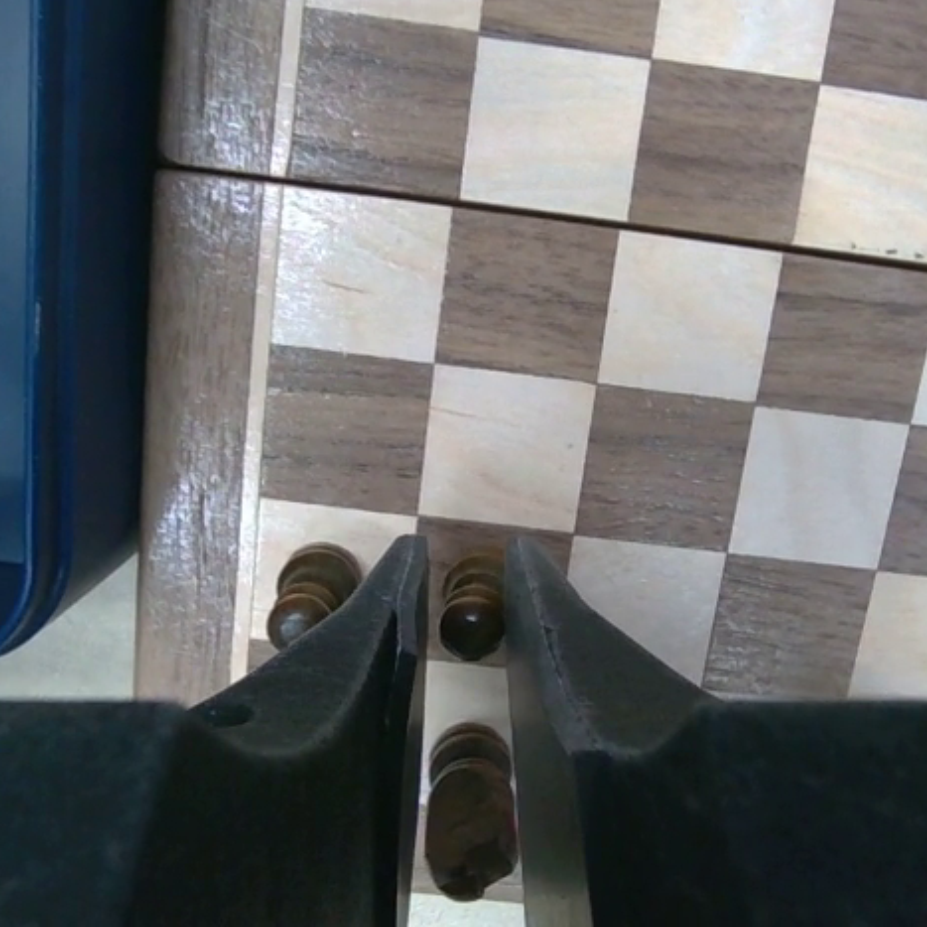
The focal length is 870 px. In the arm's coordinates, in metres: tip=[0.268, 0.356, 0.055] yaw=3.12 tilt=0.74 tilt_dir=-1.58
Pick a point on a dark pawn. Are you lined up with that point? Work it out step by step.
Dark pawn: at (473, 608)
Going straight down, the gripper lands at: (467, 528)
Gap right in the picture ~ 0.001 m
Gap up in the picture ~ -0.010 m
Picture right, in the arm's axes = (cos(yaw), sin(yaw)) = (cos(3.12), sin(3.12)) = (-1.000, 0.022)
Picture up, in the arm's axes = (-sin(yaw), cos(yaw)) = (-0.022, -1.000)
Move = gap right * picture right + gap up * picture up = 0.001 * (-1.000, 0.022) + (-0.010) * (-0.022, -1.000) = (-0.001, 0.010) m
New position = tip + move = (0.268, 0.356) + (-0.001, 0.010) = (0.267, 0.366) m
Length of the move = sqrt((-0.001)**2 + 0.010**2) = 0.010 m
Lined up (within 0.02 m)? 0.010 < 0.02, so yes
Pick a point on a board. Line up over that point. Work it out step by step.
Board: at (886, 374)
Going straight down, the gripper lands at: (467, 528)
Gap right in the picture ~ 0.079 m
Gap up in the picture ~ 0.030 m
Picture right, in the arm's axes = (cos(yaw), sin(yaw)) = (cos(3.12), sin(3.12)) = (-1.000, 0.022)
Picture up, in the arm's axes = (-sin(yaw), cos(yaw)) = (-0.022, -1.000)
Move = gap right * picture right + gap up * picture up = 0.079 * (-1.000, 0.022) + 0.030 * (-0.022, -1.000) = (-0.080, -0.028) m
New position = tip + move = (0.268, 0.356) + (-0.080, -0.028) = (0.188, 0.328) m
Length of the move = sqrt((-0.080)**2 + (-0.028)**2) = 0.085 m
Already lined up (within 0.02 m)? 0.085 >= 0.02, so no
